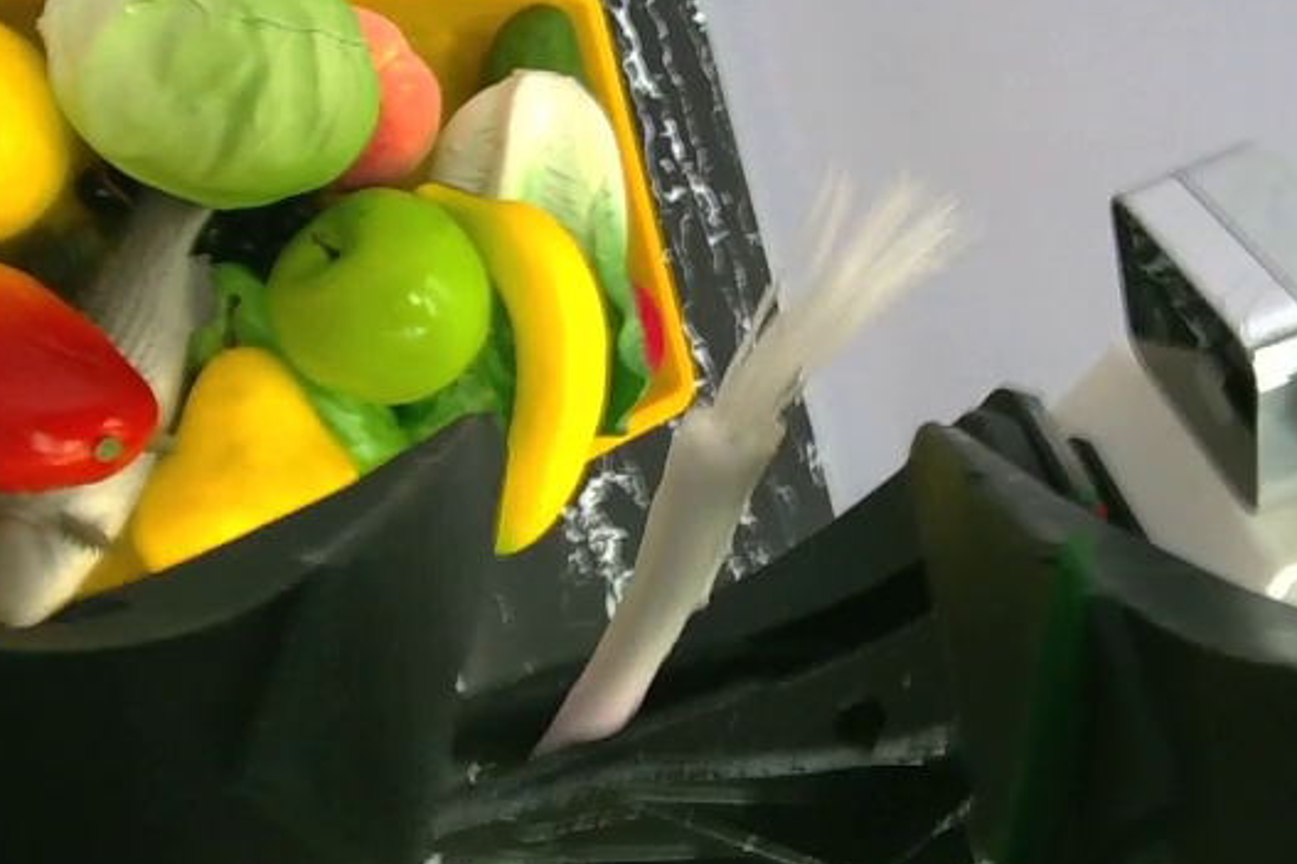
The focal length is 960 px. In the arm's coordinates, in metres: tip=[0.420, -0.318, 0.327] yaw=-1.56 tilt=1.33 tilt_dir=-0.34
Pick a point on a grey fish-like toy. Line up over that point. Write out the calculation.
Grey fish-like toy: at (11, 552)
Going straight down, the gripper lands at: (26, 511)
Gap right in the picture ~ -0.002 m
Gap up in the picture ~ -0.013 m
Picture right, in the arm's axes = (cos(yaw), sin(yaw)) = (cos(-1.56), sin(-1.56)) = (0.011, -1.000)
Picture up, in the arm's axes = (-sin(yaw), cos(yaw)) = (1.000, 0.011)
Move = gap right * picture right + gap up * picture up = -0.002 * (0.011, -1.000) + (-0.013) * (1.000, 0.011) = (-0.013, 0.002) m
Target = tip + move = (0.420, -0.318) + (-0.013, 0.002) = (0.407, -0.316) m
Distance to move = sqrt((-0.013)**2 + 0.002**2) = 0.013 m
Lined up before moving (within 0.02 m)? 0.013 < 0.02, so yes
